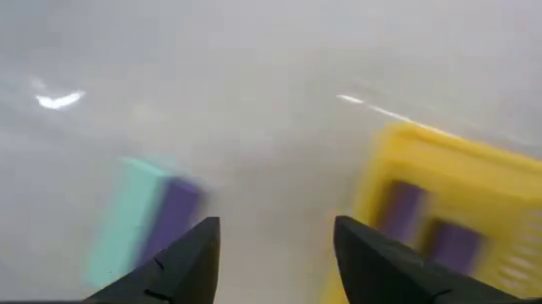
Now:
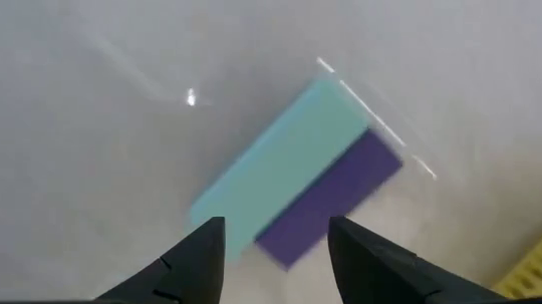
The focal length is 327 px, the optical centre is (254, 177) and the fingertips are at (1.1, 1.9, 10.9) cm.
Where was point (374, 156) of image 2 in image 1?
[181, 196]
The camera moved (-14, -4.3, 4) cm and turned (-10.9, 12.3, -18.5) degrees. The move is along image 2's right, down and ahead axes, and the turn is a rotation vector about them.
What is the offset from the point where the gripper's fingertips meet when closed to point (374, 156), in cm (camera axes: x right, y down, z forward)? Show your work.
In image 1: (181, 196)
Lens distortion: small
Without the rotation = (181, 196) rotated by (10.9, -12.3, 18.5) degrees = (110, 95)
Shift in x = 110 − 374 = -264 px
Pixels from centre = 110 − 254 = -144 px
Depth = (focal length × move right − pixels from centre × move ahead) / shift = (327 × (-14) − (-144) × 4) / (-264) = (-4578 − (-576)) / (-264) = -4002 / (-264) = 15.2 cm
Right of the camera = (x − centre x) × depth / focal length = (374 − 254) × 15.2 / 327 = 5.6 cm
Down from the camera = (y − centre y) × depth / focal length = (156 − 177) × 15.2 / 327 = -1.0 cm
Offset = (right, down, depth) − fingertips = (5.6, -1.0, 15.2) − (1.1, 1.9, 10.9) = (4.5, -2.9, 4.3) cm
Would closing now pinch that exact spot? no
